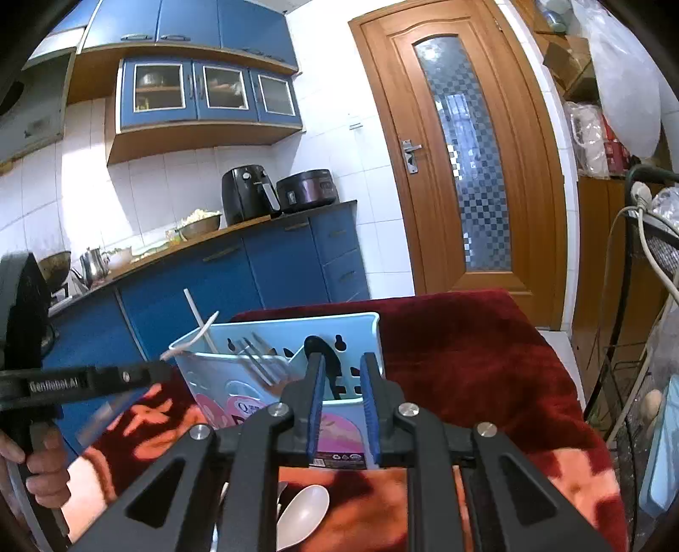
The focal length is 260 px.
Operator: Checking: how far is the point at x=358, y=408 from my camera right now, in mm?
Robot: 154 millimeters
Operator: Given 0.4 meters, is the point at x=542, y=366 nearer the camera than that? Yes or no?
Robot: yes
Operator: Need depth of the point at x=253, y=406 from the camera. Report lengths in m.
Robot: 0.174 meters
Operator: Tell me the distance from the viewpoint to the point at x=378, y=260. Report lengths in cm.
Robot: 150.2 centimeters
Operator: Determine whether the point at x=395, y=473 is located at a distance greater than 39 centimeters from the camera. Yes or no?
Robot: no
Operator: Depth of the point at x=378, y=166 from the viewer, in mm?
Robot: 1262 millimeters
